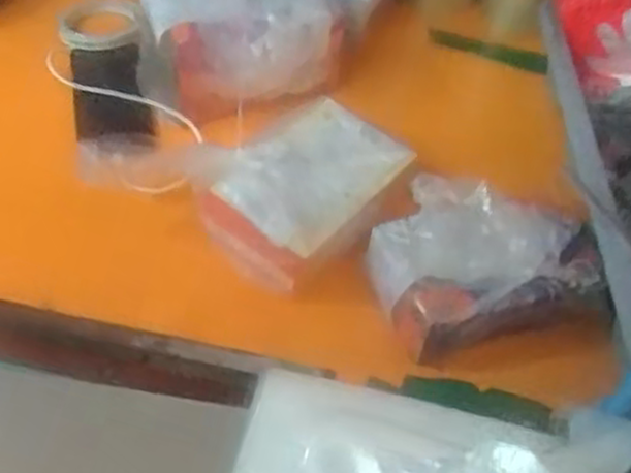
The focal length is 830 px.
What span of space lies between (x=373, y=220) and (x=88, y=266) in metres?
0.333

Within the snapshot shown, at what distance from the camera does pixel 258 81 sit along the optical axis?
83.1cm

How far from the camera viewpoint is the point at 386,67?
100.3 centimetres

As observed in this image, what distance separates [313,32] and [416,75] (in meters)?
0.237

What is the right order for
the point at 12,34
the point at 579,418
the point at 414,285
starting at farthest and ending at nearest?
the point at 12,34 > the point at 414,285 > the point at 579,418

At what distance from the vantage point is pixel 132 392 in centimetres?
66.9

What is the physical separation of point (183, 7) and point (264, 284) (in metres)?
0.284

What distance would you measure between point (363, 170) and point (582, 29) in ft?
1.095

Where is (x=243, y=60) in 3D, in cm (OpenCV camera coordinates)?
(-7.2, -17.6, 81.2)

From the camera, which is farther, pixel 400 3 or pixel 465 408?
pixel 400 3

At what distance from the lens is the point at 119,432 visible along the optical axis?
0.649 metres

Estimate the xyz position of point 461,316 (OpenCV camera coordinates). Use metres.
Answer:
(0.117, 0.064, 0.675)

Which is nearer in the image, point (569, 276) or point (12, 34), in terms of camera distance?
point (569, 276)

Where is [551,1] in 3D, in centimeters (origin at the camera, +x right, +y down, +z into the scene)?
(25.9, -25.8, 89.6)

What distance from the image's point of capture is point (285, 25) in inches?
30.93

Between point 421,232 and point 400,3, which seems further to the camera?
point 400,3

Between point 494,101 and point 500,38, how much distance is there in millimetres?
77

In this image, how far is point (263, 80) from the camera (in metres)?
0.832

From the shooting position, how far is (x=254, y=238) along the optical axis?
28.19 inches

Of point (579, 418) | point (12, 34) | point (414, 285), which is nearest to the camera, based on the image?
point (579, 418)

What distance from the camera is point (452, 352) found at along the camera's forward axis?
2.291ft

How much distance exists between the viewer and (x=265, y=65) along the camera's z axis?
32.26 inches

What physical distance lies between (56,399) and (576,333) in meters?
0.434
